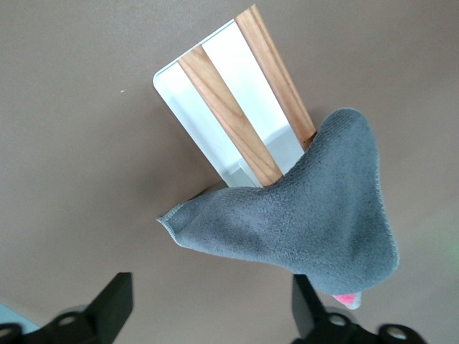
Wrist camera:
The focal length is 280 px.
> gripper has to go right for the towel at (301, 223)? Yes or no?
yes
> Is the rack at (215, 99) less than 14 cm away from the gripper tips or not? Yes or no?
yes
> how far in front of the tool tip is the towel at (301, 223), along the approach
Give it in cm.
roughly 1.2 cm
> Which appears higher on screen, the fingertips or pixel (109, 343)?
the fingertips
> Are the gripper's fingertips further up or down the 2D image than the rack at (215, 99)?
down
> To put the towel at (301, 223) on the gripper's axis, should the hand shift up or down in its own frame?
up
